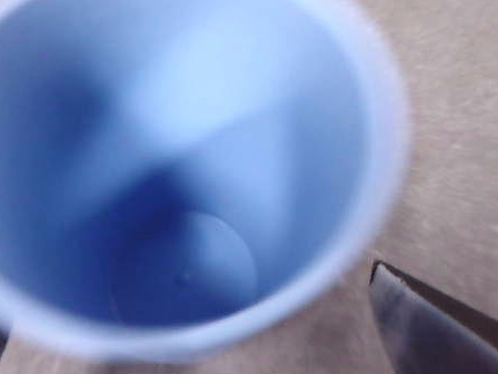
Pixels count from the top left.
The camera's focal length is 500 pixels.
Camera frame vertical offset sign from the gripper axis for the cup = up
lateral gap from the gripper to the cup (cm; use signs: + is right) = -1.0
